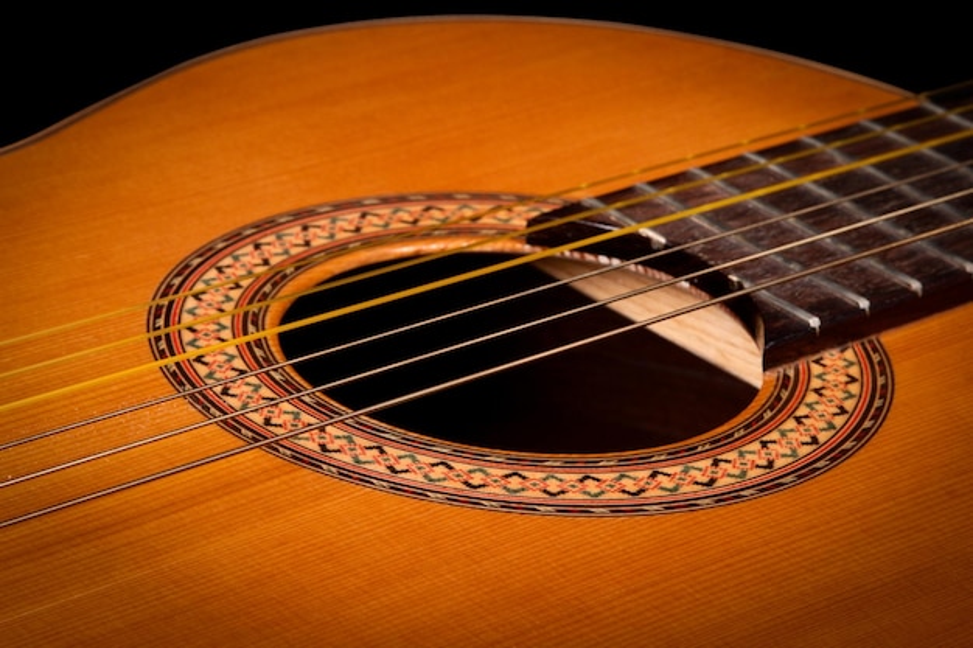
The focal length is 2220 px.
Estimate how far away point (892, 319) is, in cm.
35.8
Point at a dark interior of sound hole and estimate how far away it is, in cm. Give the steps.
Pixel: (527, 393)
Edge pixels: (285, 319), (742, 407)
Size in the image = √((742 - 285)² + (407 - 319)²) = 465 px
Physical size ≈ 8.2 cm
Depth = focal length · physical size / size in the image = 2220 · 8.2 / 465 = 39.1 cm
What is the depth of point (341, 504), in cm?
31.5
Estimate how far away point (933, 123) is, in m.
0.416
